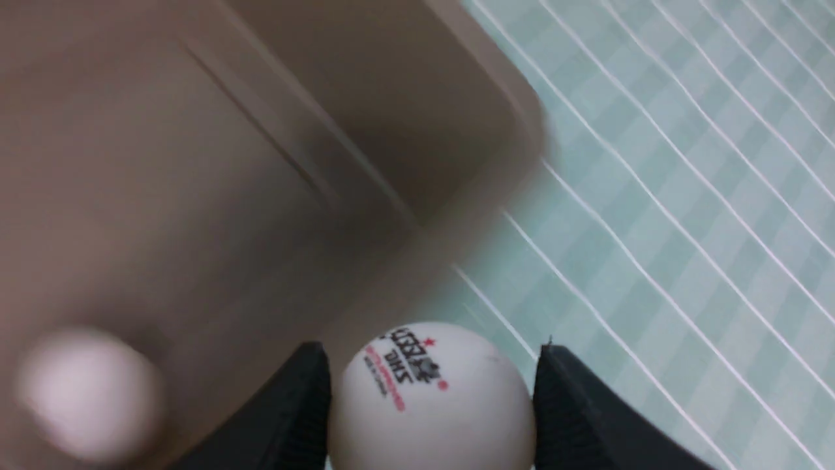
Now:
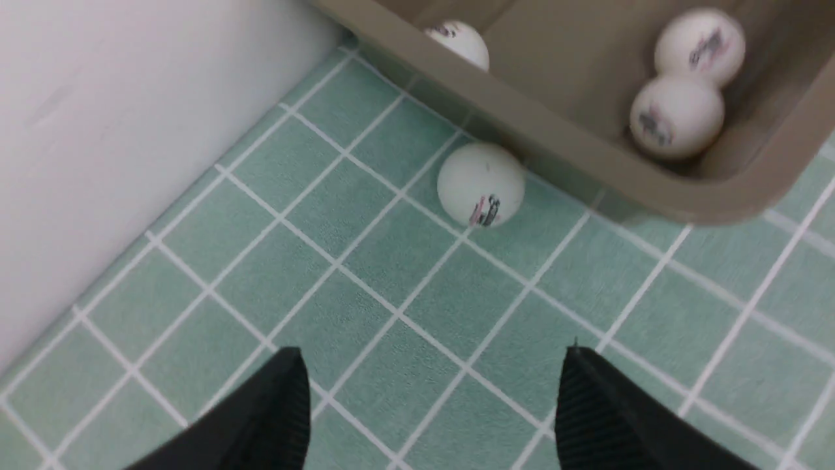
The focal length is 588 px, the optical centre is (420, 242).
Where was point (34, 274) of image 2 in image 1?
out of view
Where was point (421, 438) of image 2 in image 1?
out of view
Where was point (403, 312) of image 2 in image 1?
out of view
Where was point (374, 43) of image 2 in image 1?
out of view
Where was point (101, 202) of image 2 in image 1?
out of view
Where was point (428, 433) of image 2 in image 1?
out of view
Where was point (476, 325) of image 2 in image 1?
out of view
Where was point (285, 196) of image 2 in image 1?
out of view
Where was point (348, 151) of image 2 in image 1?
out of view
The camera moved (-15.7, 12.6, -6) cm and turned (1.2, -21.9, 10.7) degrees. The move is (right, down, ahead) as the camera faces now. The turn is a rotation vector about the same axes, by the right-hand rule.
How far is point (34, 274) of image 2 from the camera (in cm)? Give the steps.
In image 1: out of view, so can't triangulate
Depth by eye ~ 27.8 cm
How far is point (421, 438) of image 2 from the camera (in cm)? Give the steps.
In image 1: out of view, so can't triangulate
Depth by eye ~ 26.5 cm
